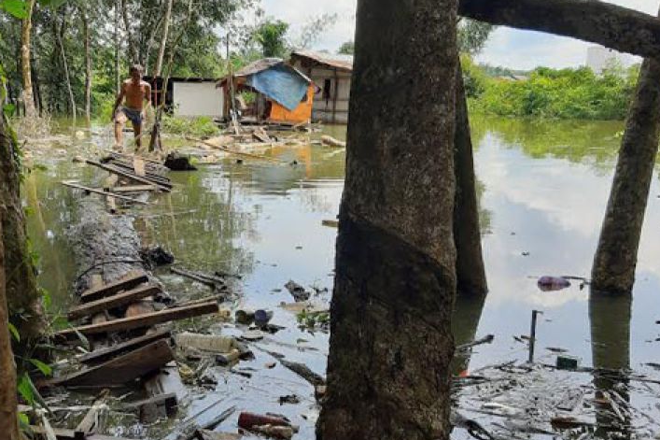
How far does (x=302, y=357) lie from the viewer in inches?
242

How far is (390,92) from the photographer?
368cm

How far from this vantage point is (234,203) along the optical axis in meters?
13.7

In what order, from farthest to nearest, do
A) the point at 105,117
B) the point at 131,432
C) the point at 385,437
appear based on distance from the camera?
the point at 105,117 → the point at 131,432 → the point at 385,437

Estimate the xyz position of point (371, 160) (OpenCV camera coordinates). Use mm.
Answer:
(212, -308, 3767)

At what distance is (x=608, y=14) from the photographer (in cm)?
438

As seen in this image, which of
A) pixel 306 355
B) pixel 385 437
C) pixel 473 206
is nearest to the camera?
pixel 385 437

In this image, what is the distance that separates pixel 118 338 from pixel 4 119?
228 centimetres

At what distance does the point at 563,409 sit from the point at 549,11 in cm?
288

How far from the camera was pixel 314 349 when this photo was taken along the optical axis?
6303 millimetres

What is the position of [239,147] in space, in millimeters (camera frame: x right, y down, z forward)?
(-2928, -2332, 23278)

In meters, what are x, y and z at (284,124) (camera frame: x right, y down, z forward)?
(-1.98, -4.08, 31.16)

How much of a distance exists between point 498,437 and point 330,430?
1.34 meters

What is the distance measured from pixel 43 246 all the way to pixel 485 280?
19.6 feet

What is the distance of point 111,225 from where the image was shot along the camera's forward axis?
9.47m

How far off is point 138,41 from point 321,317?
25311 mm

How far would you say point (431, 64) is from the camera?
3656 mm

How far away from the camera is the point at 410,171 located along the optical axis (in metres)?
3.71

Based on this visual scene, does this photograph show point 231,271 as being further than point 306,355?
Yes

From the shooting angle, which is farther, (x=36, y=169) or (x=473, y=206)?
(x=36, y=169)

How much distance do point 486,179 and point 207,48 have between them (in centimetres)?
1954

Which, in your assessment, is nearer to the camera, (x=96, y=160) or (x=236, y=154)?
(x=96, y=160)

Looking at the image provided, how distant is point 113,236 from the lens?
886 centimetres
